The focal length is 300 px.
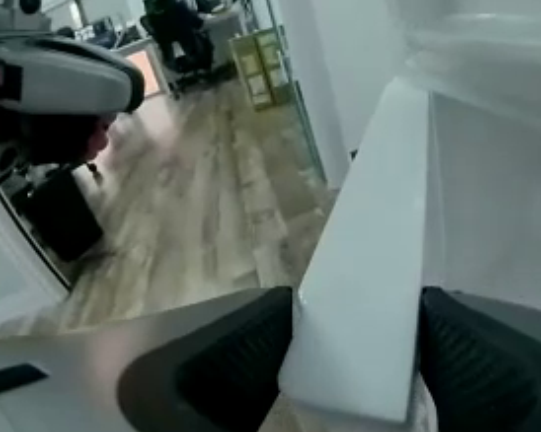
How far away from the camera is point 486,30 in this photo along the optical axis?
0.406 ft

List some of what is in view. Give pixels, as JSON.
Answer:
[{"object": "door", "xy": [372, 231]}]

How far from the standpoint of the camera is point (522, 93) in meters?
0.11

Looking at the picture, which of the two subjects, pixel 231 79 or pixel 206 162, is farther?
pixel 231 79

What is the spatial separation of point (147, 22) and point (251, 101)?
2.02m

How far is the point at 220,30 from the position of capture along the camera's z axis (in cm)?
318.8

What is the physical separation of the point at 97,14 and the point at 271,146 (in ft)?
12.76

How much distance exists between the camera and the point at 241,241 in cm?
85.5

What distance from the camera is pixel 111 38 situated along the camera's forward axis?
340.7 centimetres

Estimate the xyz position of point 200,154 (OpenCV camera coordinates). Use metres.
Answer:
(-0.360, -0.298, 1.518)

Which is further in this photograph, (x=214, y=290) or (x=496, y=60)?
(x=214, y=290)

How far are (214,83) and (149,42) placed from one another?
1031 mm

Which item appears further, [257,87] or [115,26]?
[115,26]

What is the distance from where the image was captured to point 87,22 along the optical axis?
11.067 feet

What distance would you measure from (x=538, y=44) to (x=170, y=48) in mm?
3609

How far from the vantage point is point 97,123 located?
0.660 ft

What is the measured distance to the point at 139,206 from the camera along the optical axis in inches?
51.16

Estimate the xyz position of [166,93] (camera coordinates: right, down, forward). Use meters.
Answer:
(-1.336, -1.442, 3.527)
